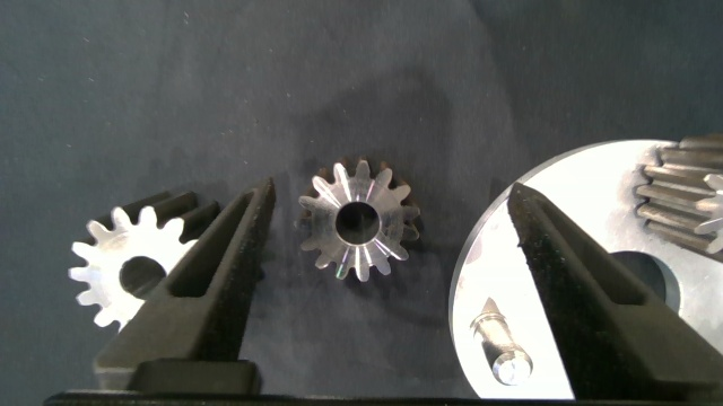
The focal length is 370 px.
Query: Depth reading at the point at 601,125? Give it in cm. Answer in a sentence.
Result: The z-distance from the camera to the point at 601,125 is 14.2 cm.
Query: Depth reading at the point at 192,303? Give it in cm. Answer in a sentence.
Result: The z-distance from the camera to the point at 192,303 is 7.4 cm.
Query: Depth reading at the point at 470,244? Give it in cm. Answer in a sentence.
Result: The z-distance from the camera to the point at 470,244 is 14.7 cm.
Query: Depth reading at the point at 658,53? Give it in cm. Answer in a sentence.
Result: The z-distance from the camera to the point at 658,53 is 13.7 cm.
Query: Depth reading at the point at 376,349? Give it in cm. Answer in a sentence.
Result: The z-distance from the camera to the point at 376,349 is 16.0 cm.
